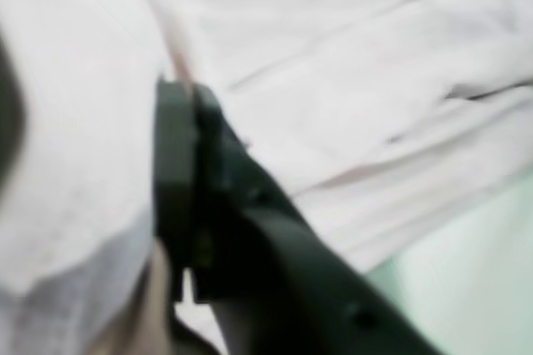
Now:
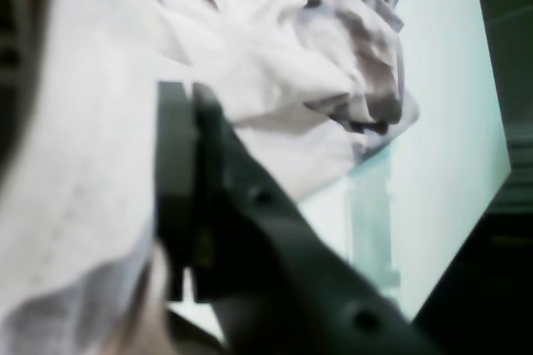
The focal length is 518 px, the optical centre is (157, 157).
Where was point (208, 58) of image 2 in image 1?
[528, 28]
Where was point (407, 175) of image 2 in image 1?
out of view
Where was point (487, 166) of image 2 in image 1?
out of view
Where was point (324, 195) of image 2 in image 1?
out of view
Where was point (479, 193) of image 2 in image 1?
out of view
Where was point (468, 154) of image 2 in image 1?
out of view
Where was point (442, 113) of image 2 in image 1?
out of view
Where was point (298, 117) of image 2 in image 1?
out of view
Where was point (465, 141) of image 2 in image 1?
out of view
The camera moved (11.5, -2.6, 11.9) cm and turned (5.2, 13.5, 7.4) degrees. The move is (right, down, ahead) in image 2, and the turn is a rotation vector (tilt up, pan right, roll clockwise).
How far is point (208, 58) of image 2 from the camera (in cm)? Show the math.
Match in image 1: (528, 28)
Lens distortion: small
With the camera's turn undone = (528, 28) rotated by (-5.2, -13.5, -7.4) degrees = (349, 56)
Disparity in x = 349 − 208 = 141 px
Pixels from centre = 349 − 157 = 192 px
Depth = (focal length × move right − pixels from centre × move ahead) ÷ disparity = (518 × 11.5 − 192 × 11.9) ÷ 141 = (5957 − 2284.8) ÷ 141 = 3672.2 ÷ 141 = 26.0 cm
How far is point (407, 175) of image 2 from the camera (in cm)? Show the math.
Match in image 1: out of view, so can't triangulate
Depth ≈ 44.6 cm
